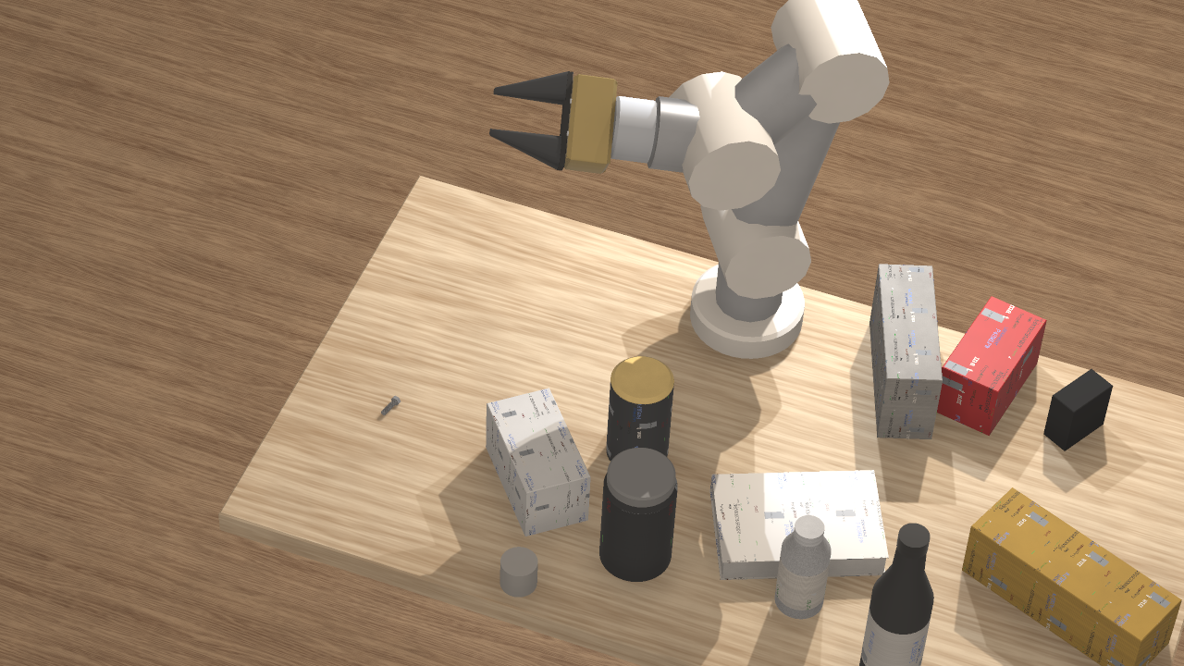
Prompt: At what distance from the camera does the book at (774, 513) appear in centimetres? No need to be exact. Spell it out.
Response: three hundred six centimetres

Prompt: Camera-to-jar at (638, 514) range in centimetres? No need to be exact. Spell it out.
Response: two hundred ninety-four centimetres

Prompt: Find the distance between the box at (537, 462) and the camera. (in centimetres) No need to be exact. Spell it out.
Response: three hundred four centimetres

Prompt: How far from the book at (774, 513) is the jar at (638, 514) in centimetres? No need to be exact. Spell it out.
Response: nineteen centimetres

